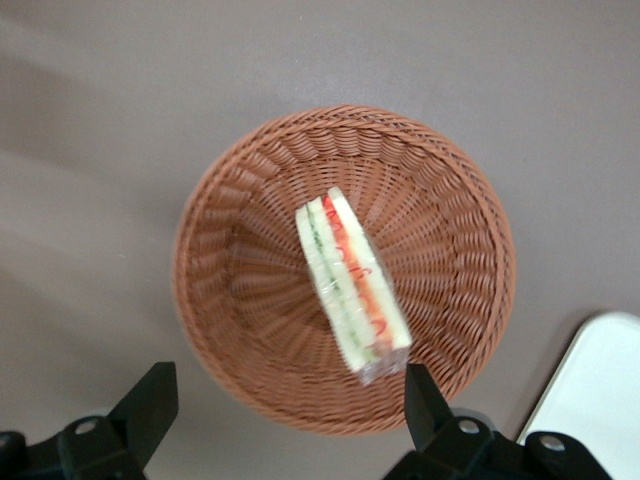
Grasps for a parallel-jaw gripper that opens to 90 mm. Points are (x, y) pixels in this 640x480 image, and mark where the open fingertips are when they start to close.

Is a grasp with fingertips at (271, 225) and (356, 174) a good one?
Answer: No

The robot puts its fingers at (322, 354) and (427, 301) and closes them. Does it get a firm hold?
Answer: Yes

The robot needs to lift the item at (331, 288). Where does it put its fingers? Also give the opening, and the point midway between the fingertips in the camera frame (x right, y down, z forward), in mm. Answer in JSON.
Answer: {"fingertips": [[308, 302], [394, 253]], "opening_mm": 76, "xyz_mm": [21, 25, 296]}

